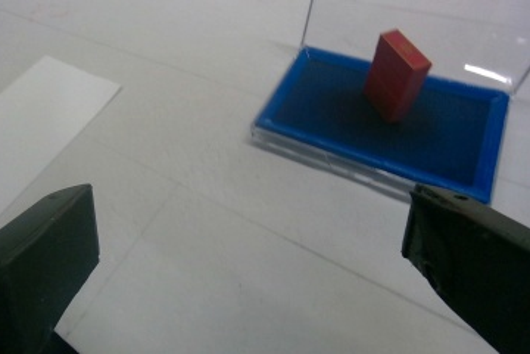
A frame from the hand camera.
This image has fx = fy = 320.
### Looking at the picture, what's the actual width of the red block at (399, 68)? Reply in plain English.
Probably around 1.2 inches.

